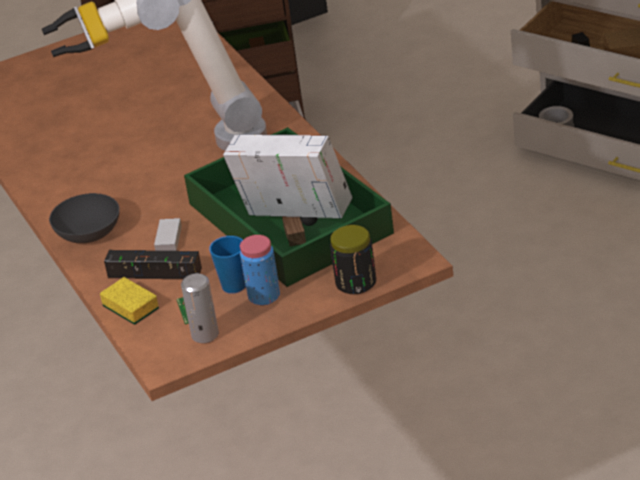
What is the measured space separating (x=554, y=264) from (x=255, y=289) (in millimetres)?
1595

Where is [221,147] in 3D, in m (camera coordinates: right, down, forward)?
(-0.215, -0.202, 4.156)

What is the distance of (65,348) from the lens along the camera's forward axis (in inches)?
198.45

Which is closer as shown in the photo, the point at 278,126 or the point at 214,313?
the point at 214,313

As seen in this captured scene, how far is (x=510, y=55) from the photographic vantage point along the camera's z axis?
595.9cm

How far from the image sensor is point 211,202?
389.8cm

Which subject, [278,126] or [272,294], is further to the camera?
[278,126]

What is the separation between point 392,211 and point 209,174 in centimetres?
39.8

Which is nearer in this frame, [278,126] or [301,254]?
[301,254]

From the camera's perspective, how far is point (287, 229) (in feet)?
12.59

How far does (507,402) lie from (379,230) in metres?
1.01

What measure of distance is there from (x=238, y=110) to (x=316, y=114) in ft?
5.70

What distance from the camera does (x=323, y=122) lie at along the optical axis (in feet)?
18.95

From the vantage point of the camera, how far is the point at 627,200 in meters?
5.28

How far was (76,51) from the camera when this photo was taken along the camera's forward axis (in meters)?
3.88

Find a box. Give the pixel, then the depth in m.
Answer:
(152,264), 3.792 m

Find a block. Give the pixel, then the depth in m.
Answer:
(294, 230), 3.832 m

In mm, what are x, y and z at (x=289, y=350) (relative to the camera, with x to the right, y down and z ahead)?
(-79, 285, 4926)

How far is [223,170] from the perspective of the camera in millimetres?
4012
